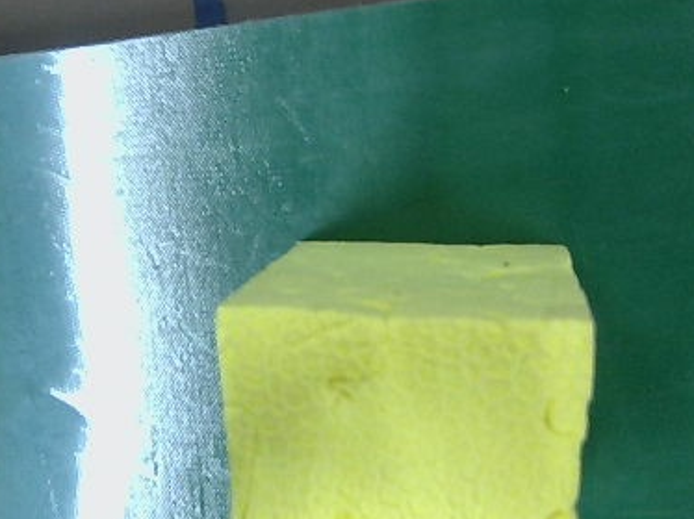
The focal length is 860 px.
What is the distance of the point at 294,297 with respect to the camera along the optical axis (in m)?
0.147

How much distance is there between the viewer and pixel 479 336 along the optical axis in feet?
0.448

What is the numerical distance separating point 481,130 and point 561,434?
7.2cm

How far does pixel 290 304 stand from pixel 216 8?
0.501 feet

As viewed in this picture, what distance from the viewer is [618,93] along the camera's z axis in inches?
6.99

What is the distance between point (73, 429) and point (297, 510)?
0.307 ft

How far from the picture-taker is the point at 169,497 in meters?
0.214

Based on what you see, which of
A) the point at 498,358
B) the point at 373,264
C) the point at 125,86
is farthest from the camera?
the point at 125,86

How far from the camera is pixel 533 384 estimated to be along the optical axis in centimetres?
13.7

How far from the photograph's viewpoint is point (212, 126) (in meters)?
0.193

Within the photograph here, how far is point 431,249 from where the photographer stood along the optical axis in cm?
18.4

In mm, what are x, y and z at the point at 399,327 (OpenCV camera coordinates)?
(8, 11, 138)

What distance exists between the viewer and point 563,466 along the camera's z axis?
0.138 meters

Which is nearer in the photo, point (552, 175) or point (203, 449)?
point (552, 175)

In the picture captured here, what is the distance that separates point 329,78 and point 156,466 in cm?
10.5

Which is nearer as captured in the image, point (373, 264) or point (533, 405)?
point (533, 405)

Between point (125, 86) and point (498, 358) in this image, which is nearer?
point (498, 358)

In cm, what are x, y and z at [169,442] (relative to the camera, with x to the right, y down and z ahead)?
(-4.4, 4.5, 21.1)

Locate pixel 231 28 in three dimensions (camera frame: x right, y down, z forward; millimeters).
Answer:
(-26, -51, 188)

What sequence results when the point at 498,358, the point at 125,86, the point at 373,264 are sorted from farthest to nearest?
the point at 125,86, the point at 373,264, the point at 498,358

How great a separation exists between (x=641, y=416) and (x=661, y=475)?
1.4 cm

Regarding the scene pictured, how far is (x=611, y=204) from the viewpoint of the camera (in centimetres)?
18.3

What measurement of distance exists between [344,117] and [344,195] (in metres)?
0.017
